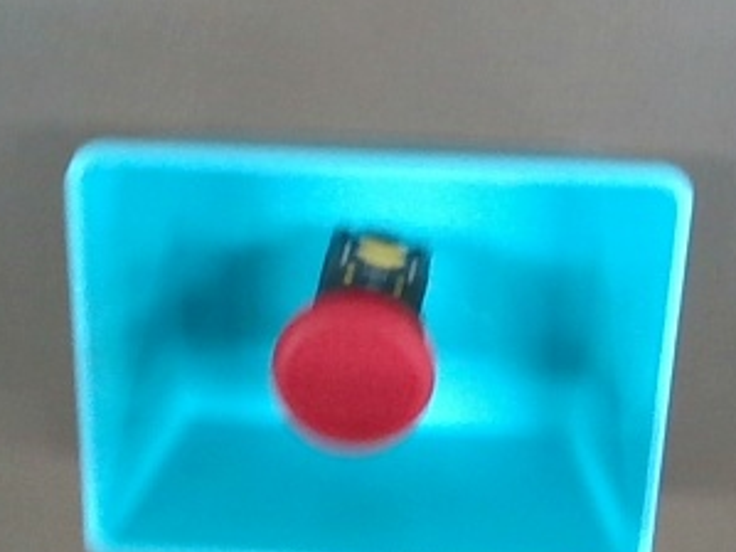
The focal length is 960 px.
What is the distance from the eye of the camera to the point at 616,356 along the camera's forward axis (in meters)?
0.26

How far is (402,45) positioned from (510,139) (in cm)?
4.2

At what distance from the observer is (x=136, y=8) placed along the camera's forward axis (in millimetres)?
274

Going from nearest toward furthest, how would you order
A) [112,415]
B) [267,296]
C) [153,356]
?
[112,415] → [153,356] → [267,296]

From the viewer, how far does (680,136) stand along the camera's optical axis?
10.93 inches

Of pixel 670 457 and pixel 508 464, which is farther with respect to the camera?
pixel 670 457

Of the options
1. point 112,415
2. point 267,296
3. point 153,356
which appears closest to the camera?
point 112,415

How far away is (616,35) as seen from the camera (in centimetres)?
27.0

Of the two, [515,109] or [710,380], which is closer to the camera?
[515,109]

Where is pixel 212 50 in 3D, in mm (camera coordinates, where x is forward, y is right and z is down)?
(276, -45, -66)

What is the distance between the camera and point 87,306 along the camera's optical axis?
0.23m

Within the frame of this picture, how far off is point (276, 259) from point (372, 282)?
6.4 centimetres

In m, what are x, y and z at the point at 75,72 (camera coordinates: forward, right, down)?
(0.280, -0.087, -0.060)

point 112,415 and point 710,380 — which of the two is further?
point 710,380

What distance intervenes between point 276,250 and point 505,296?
0.07 metres

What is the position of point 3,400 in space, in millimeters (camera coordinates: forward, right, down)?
(312, -119, 40)

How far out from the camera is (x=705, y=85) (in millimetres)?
273

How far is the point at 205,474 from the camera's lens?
27.7 cm

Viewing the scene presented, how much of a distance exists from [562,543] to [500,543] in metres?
0.02

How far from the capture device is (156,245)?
0.878ft

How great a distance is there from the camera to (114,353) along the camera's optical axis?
0.24m

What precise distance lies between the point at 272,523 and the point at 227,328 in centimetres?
6.7

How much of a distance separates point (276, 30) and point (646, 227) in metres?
0.12
